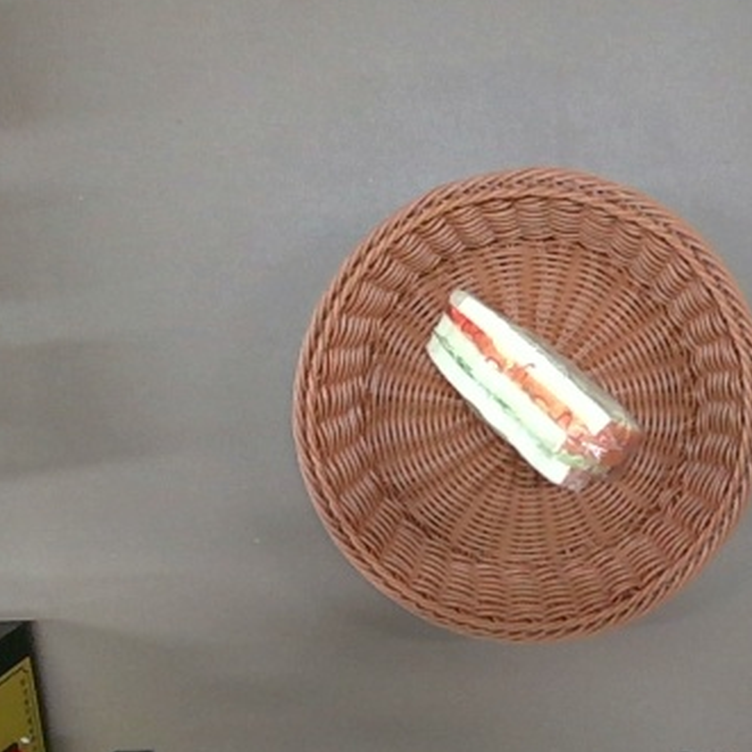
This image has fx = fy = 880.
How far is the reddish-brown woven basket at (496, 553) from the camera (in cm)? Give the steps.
Real size ≈ 29.0 cm
Edge pixels: (530, 171), (530, 639)
Apparent size = 639 − 171 = 468 px
Distance = focal length × real size / apparent size = 880 × 29.0 / 468 = 54.5 cm
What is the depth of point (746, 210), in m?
0.574
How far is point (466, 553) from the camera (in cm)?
60.4
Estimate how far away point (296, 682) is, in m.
0.640
